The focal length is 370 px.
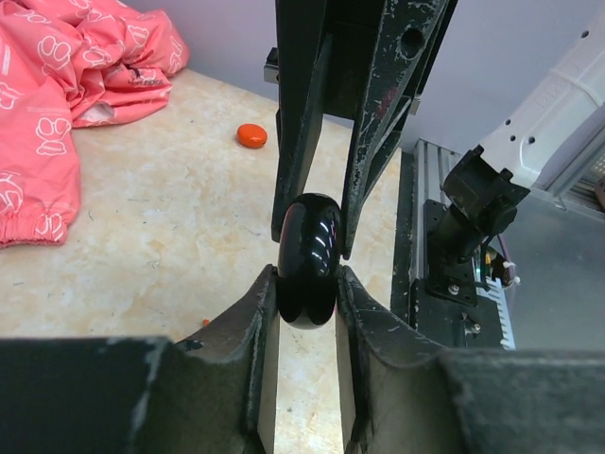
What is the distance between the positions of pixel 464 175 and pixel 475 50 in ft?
1.067

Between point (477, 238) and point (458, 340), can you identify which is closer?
point (458, 340)

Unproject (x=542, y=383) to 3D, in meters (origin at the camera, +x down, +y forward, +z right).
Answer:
(0.014, 0.032, 0.021)

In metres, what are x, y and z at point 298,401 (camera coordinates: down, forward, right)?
(0.157, 0.333, -0.008)

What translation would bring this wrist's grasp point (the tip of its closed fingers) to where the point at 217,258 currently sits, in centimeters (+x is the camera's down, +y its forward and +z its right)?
(1.6, 27.2, -10.3)

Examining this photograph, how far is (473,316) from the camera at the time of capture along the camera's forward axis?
45.4 centimetres

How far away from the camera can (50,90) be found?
0.472 meters

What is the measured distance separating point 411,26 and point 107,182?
1.445 ft

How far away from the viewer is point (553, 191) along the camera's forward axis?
0.743 metres

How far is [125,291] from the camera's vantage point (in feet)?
1.186

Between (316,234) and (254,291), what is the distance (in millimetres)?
28

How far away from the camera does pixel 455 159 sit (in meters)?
0.742

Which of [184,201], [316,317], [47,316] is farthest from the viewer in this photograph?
[184,201]

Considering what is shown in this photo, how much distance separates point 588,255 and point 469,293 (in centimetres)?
32.0

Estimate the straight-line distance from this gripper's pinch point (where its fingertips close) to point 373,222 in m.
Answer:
0.404

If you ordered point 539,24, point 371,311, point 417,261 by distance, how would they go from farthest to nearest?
point 539,24 > point 417,261 > point 371,311

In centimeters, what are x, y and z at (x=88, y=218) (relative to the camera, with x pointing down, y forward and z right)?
(-1.0, 41.0, -24.5)

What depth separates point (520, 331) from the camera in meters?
0.466

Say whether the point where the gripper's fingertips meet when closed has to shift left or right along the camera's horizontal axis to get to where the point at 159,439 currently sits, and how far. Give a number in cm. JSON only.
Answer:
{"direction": "left", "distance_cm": 1.6}

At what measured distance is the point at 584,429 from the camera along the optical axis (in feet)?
0.098

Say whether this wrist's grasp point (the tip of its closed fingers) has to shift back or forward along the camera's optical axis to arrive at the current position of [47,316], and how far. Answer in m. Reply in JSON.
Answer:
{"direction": "forward", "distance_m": 0.177}

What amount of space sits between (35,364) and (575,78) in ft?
1.529

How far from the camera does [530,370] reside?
0.033 metres

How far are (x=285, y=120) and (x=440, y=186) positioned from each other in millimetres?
574

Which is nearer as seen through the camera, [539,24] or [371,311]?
[371,311]

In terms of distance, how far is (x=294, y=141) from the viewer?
136 millimetres

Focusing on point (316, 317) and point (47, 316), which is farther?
point (47, 316)
